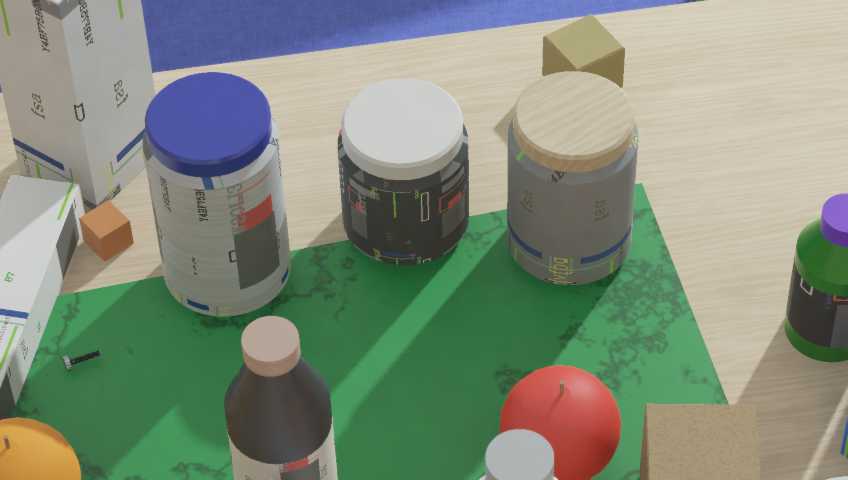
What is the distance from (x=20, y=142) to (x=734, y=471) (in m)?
0.523

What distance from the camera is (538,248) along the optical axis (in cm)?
148.0

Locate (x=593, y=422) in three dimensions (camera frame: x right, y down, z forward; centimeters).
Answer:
(9.6, 10.4, 136.7)

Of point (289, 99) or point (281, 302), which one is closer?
point (281, 302)

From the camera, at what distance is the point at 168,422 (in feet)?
4.739

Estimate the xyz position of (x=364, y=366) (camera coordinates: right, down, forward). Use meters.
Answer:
(-0.036, 0.077, 1.468)

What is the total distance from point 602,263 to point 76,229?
0.334 meters

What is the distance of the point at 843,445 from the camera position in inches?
55.70

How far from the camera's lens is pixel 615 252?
4.890 feet

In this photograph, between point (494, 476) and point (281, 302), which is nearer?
point (494, 476)

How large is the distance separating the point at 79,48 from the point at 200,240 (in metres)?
0.138

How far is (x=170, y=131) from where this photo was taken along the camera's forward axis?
139.9 centimetres

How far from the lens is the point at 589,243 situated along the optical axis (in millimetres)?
1469

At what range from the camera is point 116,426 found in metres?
1.443

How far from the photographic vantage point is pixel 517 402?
1.379m

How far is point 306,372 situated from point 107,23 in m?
0.305

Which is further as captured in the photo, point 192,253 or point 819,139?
point 819,139
